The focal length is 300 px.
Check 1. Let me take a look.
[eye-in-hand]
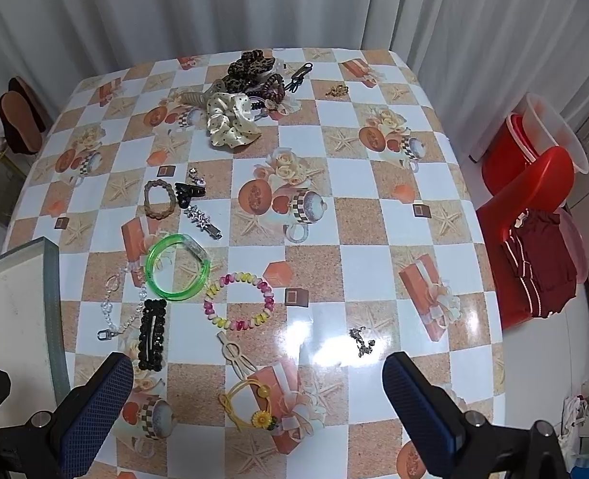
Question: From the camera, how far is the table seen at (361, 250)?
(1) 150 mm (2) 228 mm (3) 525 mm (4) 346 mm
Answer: 4

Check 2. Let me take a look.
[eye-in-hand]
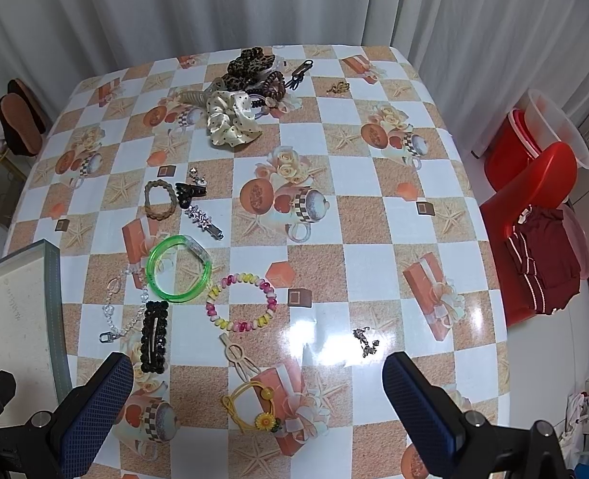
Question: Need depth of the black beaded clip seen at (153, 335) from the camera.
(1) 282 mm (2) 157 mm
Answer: 1

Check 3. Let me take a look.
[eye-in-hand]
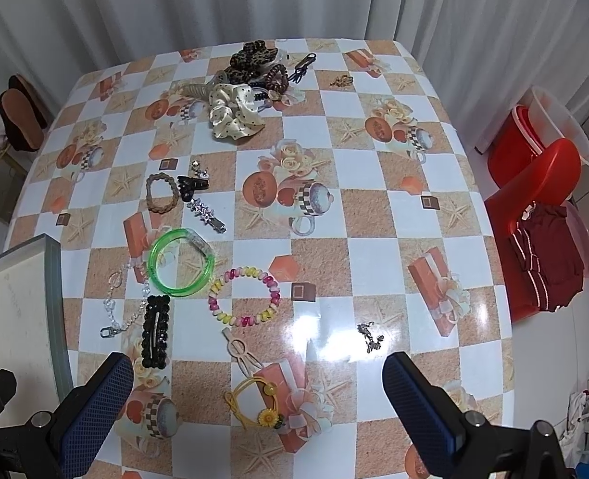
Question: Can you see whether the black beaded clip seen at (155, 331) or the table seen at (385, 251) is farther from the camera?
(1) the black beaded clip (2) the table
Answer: 2

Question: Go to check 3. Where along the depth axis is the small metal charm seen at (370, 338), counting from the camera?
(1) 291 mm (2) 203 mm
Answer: 1

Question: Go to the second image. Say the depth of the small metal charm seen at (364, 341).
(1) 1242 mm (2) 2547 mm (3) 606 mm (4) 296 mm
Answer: 4

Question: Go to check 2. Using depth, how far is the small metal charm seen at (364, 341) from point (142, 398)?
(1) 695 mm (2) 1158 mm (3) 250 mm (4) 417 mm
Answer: 3

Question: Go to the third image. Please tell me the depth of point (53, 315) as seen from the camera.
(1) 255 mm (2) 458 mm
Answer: 1

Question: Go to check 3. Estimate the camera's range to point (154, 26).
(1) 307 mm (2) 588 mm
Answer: 2

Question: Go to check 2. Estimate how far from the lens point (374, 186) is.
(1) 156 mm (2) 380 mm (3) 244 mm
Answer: 2

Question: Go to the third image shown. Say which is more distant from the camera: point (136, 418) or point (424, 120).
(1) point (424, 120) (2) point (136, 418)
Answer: 1

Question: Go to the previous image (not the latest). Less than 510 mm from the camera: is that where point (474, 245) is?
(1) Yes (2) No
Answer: 1

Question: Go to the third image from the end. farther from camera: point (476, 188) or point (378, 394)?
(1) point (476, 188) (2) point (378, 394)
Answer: 1

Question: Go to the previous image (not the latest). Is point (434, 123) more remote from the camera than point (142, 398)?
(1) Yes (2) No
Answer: 1

